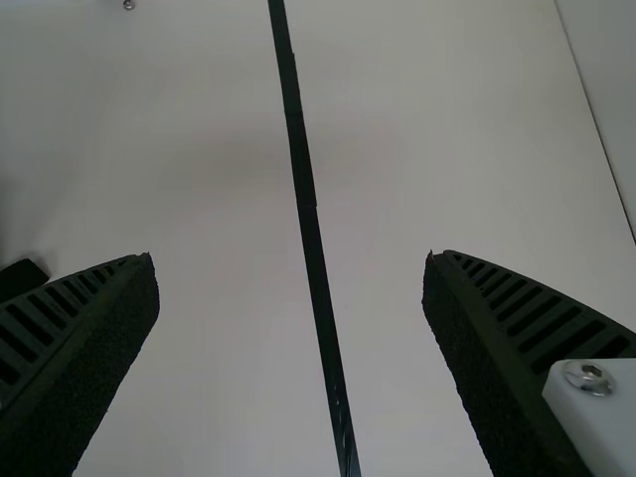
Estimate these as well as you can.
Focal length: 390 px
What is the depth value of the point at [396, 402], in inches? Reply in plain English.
Relative to the camera, the point at [396, 402] sits at a depth of 13.7 in.
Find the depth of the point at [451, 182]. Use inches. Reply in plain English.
The point at [451, 182] sits 15.4 in from the camera.
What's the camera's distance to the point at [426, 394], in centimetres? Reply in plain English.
The point at [426, 394] lies at roughly 34.9 cm from the camera.
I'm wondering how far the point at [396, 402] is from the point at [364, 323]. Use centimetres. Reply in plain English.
Between the point at [364, 323] and the point at [396, 402], the distance is 7.5 cm.
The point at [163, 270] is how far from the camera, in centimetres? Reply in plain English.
The distance from the camera to the point at [163, 270] is 37.7 cm.
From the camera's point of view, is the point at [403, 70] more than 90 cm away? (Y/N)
N
